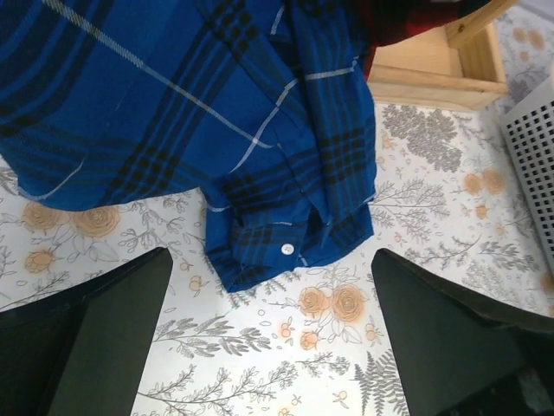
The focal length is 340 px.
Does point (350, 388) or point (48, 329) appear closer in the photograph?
point (48, 329)

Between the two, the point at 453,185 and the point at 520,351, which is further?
the point at 453,185

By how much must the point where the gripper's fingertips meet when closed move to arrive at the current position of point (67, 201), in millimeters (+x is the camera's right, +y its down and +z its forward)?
(-118, -25, 44)

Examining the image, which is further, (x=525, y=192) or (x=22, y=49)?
(x=525, y=192)

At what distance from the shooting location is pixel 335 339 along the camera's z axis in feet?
1.133

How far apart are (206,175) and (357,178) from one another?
123 millimetres

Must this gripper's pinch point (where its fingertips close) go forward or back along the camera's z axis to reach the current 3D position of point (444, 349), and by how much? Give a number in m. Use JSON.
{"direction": "back", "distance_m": 0.062}

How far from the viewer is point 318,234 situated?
1.098ft

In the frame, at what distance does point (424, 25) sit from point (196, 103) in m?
0.165

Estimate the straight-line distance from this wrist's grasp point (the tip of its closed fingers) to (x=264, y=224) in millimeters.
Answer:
127

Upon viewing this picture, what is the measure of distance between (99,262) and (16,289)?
6.2 cm

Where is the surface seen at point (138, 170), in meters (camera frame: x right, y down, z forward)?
(-0.094, -0.028, 0.225)

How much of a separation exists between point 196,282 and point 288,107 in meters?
0.178

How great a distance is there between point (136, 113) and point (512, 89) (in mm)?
575

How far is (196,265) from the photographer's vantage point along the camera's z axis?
1.033ft

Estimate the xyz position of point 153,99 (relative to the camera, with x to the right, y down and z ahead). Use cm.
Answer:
(-7.4, -6.7, 19.8)

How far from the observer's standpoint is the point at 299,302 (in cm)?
34.0

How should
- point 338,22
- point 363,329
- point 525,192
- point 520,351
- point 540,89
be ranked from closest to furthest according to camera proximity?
point 520,351 < point 338,22 < point 363,329 < point 540,89 < point 525,192

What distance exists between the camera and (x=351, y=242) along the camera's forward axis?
1.194 feet

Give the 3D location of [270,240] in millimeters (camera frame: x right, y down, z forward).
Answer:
(-8, 26, 313)

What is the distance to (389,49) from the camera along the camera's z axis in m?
0.445

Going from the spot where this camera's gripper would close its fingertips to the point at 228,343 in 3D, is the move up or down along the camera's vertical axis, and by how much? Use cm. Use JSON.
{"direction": "down", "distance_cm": 10.3}

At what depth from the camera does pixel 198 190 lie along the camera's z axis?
32.9 centimetres

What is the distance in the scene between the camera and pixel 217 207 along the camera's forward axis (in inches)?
11.53

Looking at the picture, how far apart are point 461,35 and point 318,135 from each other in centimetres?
36.6

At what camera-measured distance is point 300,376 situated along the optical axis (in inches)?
12.85

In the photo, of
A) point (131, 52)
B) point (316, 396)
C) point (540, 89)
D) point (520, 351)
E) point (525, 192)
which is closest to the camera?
point (520, 351)
